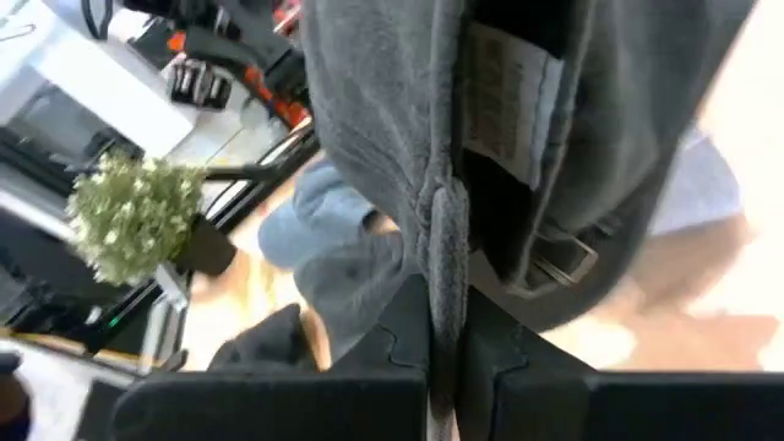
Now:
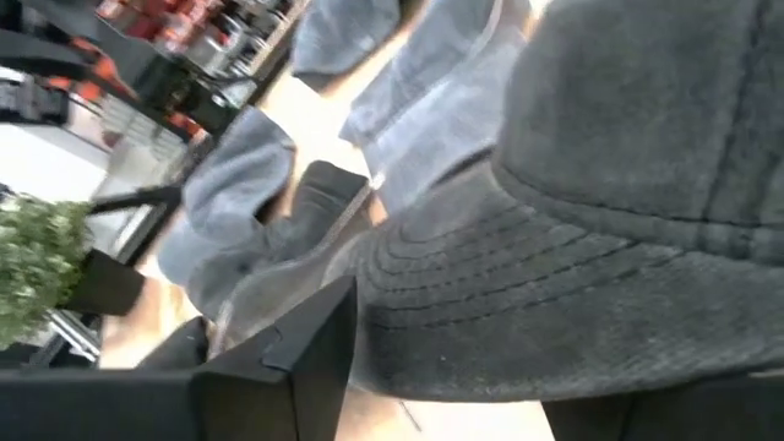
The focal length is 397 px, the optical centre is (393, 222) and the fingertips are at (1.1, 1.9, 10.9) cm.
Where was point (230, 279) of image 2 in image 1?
[341, 282]
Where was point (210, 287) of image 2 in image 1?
[323, 284]
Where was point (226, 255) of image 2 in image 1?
[335, 255]
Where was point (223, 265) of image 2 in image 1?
[333, 265]
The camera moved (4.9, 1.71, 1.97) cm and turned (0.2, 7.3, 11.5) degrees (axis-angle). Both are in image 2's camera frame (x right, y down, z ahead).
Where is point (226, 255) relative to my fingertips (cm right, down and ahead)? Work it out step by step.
Same point in image 1: (335, 255)
Lens distortion: small
Without the rotation = (335, 255) rotated by (-0.2, -7.3, -11.5) degrees = (291, 274)
Disparity in x = 291 - 226 = 65 px
Pixels from centre = 291 - 393 = -102 px
Depth = (focal length × move right - pixels from centre × move ahead) / disparity = (397 × 4.9 - (-102) × 1.97) / 65 = (1945.3 - (-200.94)) / 65 = 2146.24 / 65 = 33.0 cm
Right of the camera ≈ -14.1 cm
Down from the camera ≈ 2.7 cm
From the fingertips = (right, down, depth) - fingertips = (-14.1, 2.7, 33.0) - (1.1, 1.9, 10.9) = (-15.2, 0.8, 22.1) cm
Between the fingers? no
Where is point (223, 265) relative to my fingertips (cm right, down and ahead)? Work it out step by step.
Same point in image 1: (333, 265)
Lens distortion: small
Without the rotation = (333, 265) rotated by (-0.2, -7.3, -11.5) degrees = (291, 284)
Disparity in x = 291 - 223 = 68 px
Pixels from centre = 291 - 393 = -102 px
Depth = (focal length × move right - pixels from centre × move ahead) / disparity = (397 × 4.9 - (-102) × 1.97) / 68 = (1945.3 - (-200.94)) / 68 = 2146.24 / 68 = 31.6 cm
Right of the camera ≈ -13.7 cm
Down from the camera ≈ 3.4 cm
From the fingertips = (right, down, depth) - fingertips = (-13.7, 3.4, 31.6) - (1.1, 1.9, 10.9) = (-14.8, 1.5, 20.7) cm
Between the fingers? no
